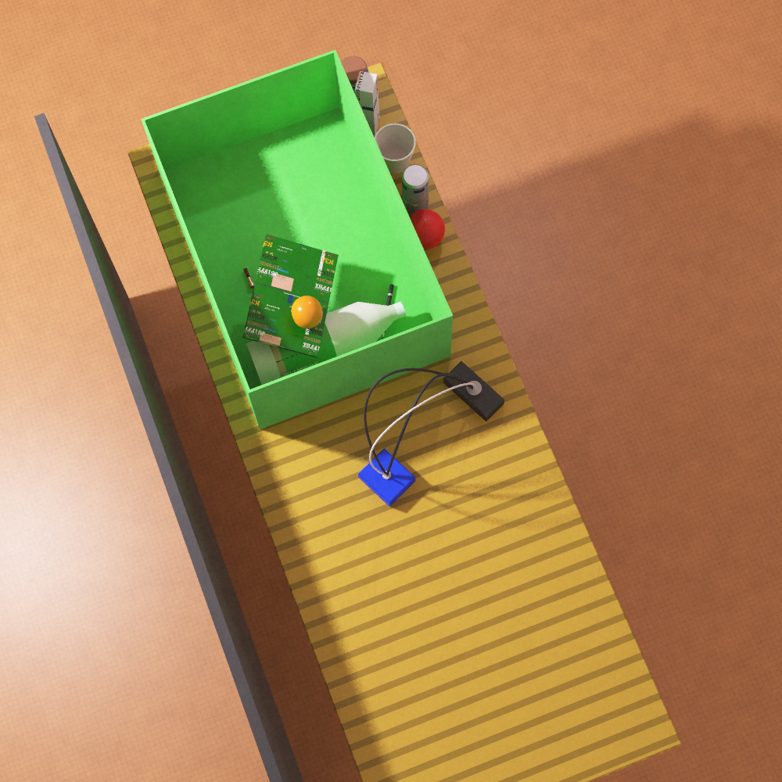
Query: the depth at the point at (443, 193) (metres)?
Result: 4.02m.
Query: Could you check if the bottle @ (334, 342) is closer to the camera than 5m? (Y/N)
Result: Y.
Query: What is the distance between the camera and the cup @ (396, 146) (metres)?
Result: 3.25m.
